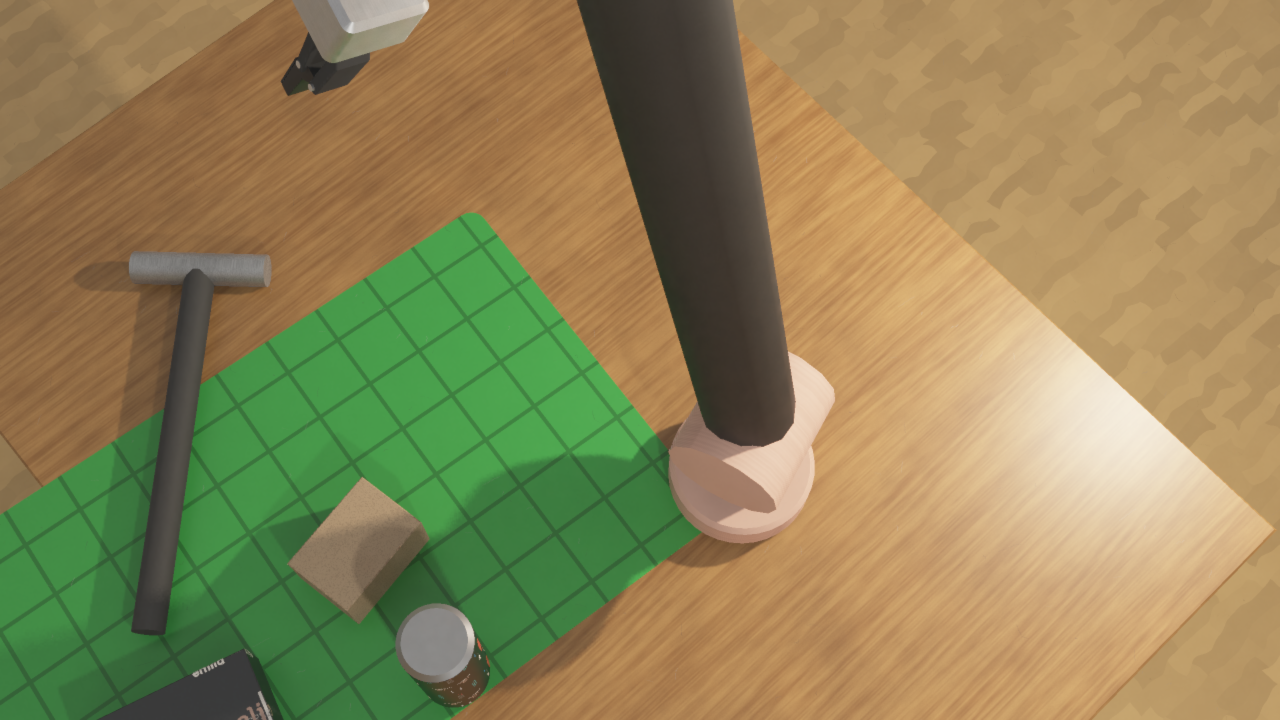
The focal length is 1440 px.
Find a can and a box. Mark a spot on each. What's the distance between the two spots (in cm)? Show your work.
Can: at (443, 655), depth ≈ 96.0 cm
Box: at (359, 550), depth ≈ 106.7 cm
Gap in the image plane ≈ 9.5 cm
Depth gap = 106.7 - 96.0 = 10.7 cm
Distance = sqrt(gap in the image plane^2 + depth gap^2) = sqrt(9.5^2 + 10.7^2) = 14.3 cm
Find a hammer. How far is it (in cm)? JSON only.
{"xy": [180, 407], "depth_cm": 113.5}
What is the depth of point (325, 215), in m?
1.23
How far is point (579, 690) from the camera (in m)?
1.08
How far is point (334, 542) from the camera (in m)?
1.07
